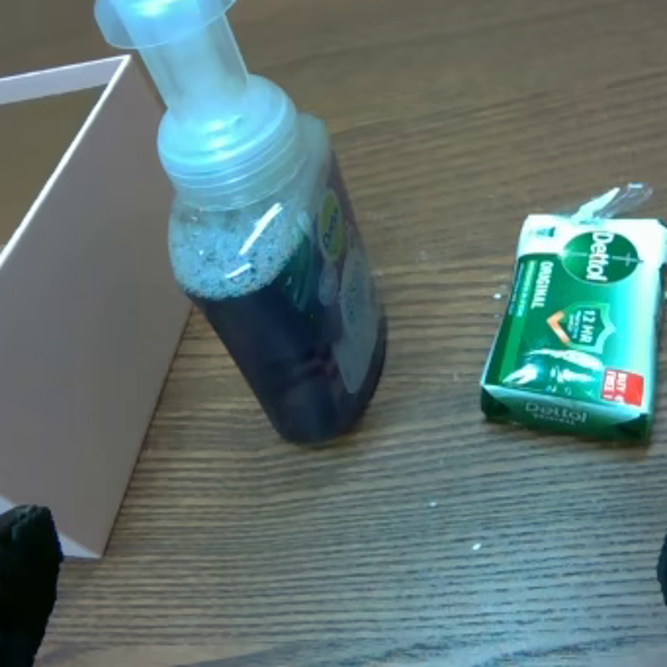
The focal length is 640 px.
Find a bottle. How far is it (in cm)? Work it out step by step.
Location: (268, 257)
Edges: (169, 221), (333, 170)
Size in the image = sqrt((333 - 169)^2 + (221 - 170)^2) = 172 px
Physical size ≈ 5.2 cm
Depth = focal length * physical size / size in the image = 640 * 5.2 / 172 = 19.3 cm
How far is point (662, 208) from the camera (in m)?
0.285
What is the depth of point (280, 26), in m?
0.497
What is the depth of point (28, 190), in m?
0.359
